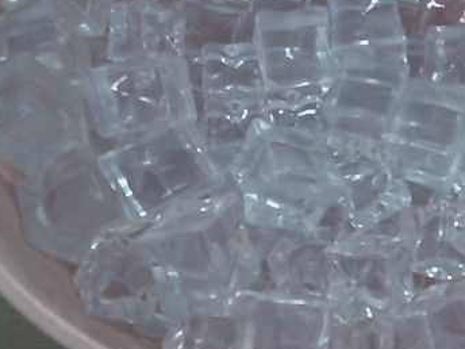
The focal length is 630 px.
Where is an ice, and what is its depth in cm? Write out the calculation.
Pixel: (139, 91)
Edge pixels: (88, 102), (189, 83)
Apparent size = sqrt((189 - 88)^2 + (102 - 83)^2) = 103 px
Physical size ≈ 3.0 cm
Distance = focal length * physical size / apparent size = 630 * 3.0 / 103 = 18.3 cm
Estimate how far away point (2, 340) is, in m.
0.213
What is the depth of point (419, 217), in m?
0.175
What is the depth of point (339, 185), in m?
0.176
